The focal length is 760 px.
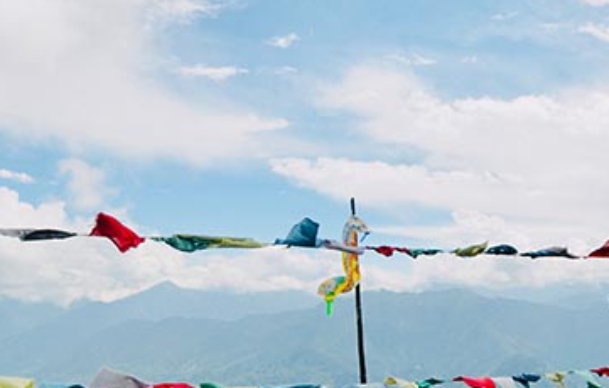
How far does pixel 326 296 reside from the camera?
1001cm

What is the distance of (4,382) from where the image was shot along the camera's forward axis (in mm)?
7571

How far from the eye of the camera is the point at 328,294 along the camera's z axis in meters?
9.97

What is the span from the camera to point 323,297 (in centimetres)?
1043

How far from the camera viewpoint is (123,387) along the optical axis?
7.81 m

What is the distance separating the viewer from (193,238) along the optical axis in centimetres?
770

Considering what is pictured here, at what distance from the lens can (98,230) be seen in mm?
7329

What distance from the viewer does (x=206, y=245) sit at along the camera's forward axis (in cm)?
774
